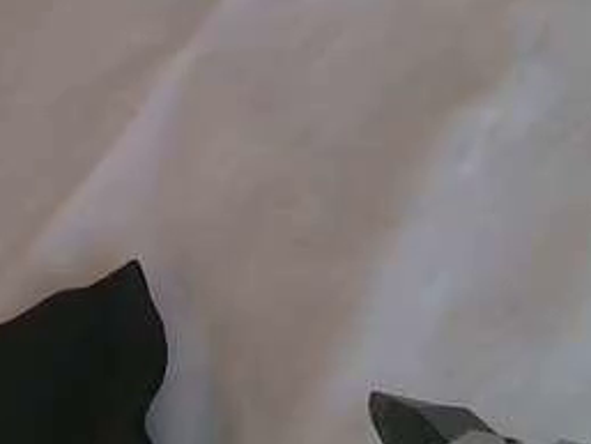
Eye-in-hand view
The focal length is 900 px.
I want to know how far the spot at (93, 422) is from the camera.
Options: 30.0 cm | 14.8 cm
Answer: 30.0 cm
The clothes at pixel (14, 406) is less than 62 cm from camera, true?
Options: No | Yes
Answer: Yes
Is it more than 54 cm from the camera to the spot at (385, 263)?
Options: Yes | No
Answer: No
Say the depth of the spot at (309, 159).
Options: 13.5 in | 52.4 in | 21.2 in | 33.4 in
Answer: 13.5 in
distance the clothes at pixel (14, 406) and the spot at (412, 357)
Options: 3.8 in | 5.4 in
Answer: 5.4 in
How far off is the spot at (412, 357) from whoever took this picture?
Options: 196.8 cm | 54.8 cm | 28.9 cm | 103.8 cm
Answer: 28.9 cm
